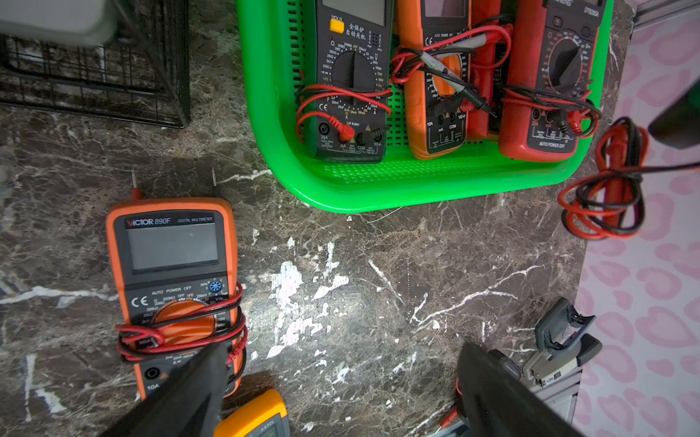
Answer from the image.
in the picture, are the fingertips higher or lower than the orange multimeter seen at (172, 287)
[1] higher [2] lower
[2] lower

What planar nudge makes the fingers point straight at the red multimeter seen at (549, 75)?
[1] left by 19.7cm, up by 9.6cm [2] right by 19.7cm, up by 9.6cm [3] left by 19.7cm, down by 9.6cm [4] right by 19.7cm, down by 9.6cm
[2] right by 19.7cm, up by 9.6cm

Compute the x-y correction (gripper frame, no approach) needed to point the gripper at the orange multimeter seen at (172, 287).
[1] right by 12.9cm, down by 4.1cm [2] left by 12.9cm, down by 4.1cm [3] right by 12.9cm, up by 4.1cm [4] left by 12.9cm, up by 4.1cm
[2] left by 12.9cm, down by 4.1cm

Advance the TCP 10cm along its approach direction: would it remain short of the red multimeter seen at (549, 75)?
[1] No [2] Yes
[2] Yes

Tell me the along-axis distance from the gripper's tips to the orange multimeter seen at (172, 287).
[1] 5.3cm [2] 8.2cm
[2] 8.2cm

